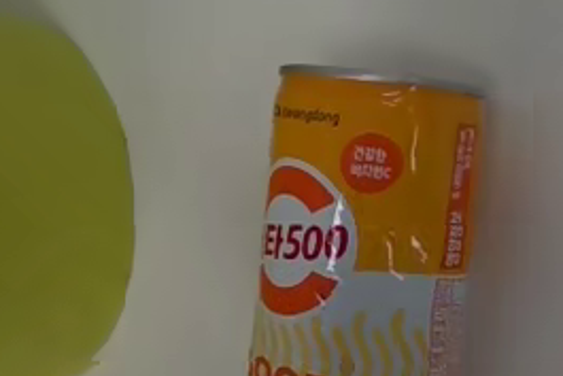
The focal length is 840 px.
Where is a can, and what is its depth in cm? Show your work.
Location: (360, 332)
Edges: (252, 336), (462, 356)
Apparent span = √((462 - 252)² + (356 - 336)²) = 211 px
Physical span ≈ 5.2 cm
Depth = focal length · physical span / apparent span = 840 · 5.2 / 211 = 20.7 cm
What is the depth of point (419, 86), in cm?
18.4
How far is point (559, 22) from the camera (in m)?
0.209
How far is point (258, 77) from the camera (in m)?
0.265
